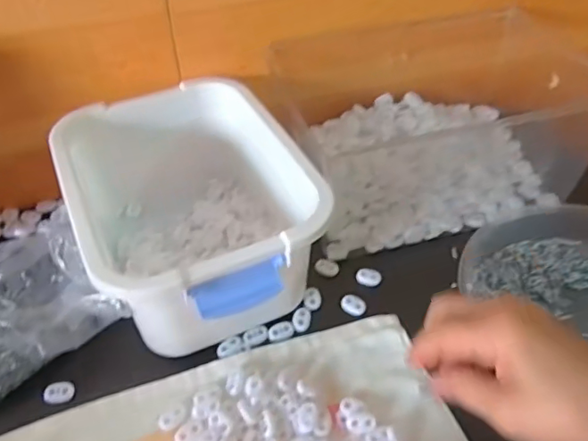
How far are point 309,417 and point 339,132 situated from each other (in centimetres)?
32.9

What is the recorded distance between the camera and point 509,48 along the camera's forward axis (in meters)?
0.64

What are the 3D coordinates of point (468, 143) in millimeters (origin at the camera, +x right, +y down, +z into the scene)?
(197, -87, 608)

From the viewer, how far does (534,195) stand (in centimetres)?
59.0

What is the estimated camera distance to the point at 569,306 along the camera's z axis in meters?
0.48

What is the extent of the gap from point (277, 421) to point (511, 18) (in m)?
0.52

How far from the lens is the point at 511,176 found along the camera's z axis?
60.9cm

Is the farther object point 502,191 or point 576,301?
point 502,191

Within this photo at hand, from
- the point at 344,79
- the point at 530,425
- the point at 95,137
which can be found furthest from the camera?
the point at 344,79

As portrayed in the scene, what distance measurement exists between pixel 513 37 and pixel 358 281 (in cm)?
34.9

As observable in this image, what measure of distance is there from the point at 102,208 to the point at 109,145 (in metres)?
0.07

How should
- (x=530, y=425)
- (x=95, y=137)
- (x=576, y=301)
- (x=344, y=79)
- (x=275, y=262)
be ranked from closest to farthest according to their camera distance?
(x=530, y=425), (x=275, y=262), (x=576, y=301), (x=95, y=137), (x=344, y=79)

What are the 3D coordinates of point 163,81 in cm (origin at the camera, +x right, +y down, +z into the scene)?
(-13.4, -14.3, 55.4)

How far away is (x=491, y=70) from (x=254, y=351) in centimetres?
47.2

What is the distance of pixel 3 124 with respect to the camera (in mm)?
546

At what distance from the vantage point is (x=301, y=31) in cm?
56.1

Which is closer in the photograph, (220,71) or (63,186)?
(63,186)

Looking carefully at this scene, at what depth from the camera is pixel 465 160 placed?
1.955ft

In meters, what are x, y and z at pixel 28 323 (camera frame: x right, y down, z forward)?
(-0.218, 0.084, 0.438)

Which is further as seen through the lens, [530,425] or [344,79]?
[344,79]

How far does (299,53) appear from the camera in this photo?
0.58 meters

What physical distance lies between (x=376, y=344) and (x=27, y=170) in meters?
0.41

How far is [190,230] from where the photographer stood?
558 mm
